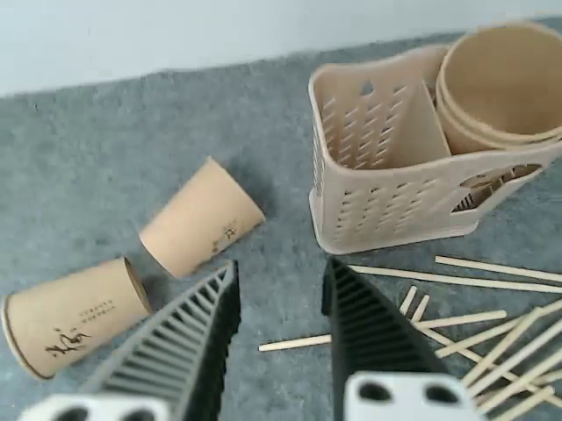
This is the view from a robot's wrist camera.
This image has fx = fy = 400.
distance from camera to pixel (498, 251)	33.4 cm
camera-to-cups located at (203, 220) distance	31.9 cm
pixel (298, 264) z-depth	34.8 cm
depth reading for pixel (50, 360)	29.5 cm
pixel (458, 50) or pixel (323, 243) farther away	pixel (323, 243)
